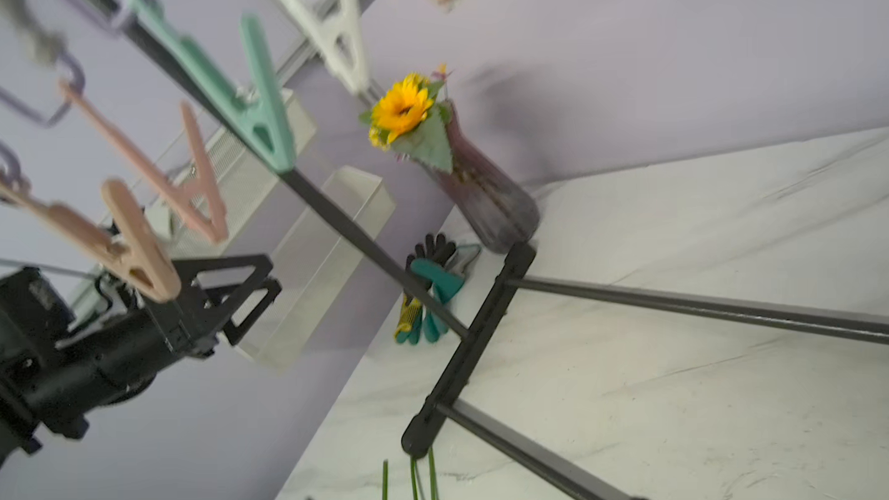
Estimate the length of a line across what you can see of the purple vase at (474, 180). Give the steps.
Physical size: about 7.8 cm
Endpoints: (452, 199), (495, 164)
Apparent size = sqrt((495 - 452)^2 + (199 - 164)^2) = 55 px
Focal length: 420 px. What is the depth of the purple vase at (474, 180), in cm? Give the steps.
Distance from the camera = focal length * physical size / apparent size = 420 * 7.8 / 55 = 59.6 cm
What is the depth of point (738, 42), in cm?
41.2
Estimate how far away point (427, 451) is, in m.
0.535
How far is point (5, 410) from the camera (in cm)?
32.8
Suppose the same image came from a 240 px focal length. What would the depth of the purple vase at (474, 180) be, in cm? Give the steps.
Distance from the camera = focal length * physical size / apparent size = 240 * 7.8 / 55 = 34.0 cm
